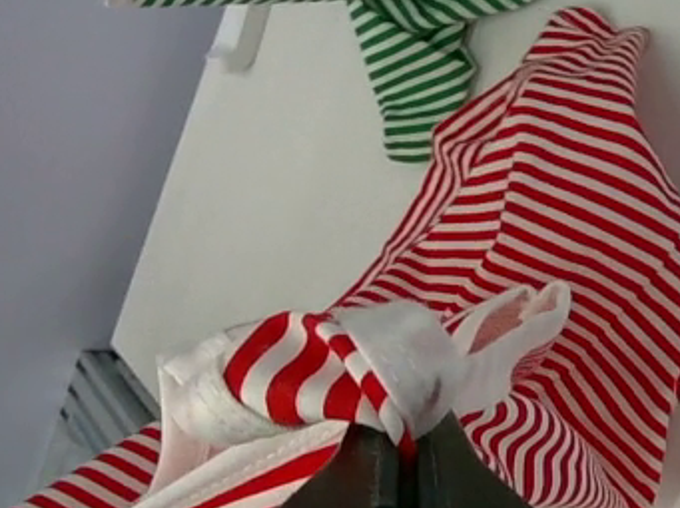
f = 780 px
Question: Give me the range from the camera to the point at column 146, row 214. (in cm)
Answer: 81.3 cm.

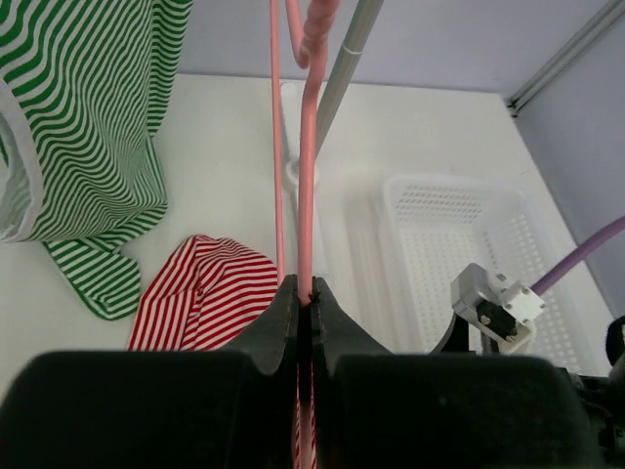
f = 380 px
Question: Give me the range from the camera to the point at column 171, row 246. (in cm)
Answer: 50.7 cm.

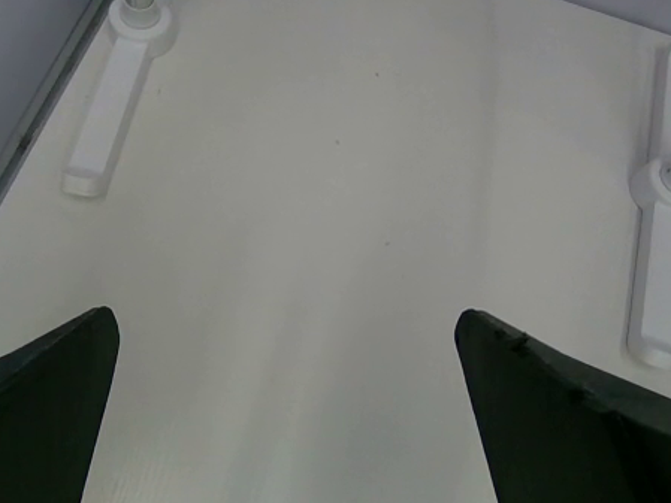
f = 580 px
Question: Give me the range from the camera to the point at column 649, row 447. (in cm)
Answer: 7.6 cm.

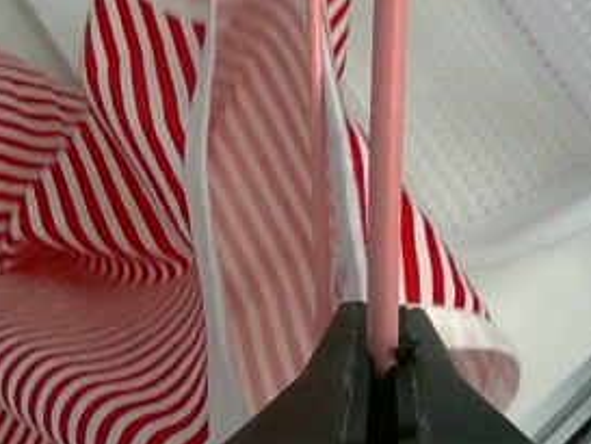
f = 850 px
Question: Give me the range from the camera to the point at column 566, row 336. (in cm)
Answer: 55.1 cm.

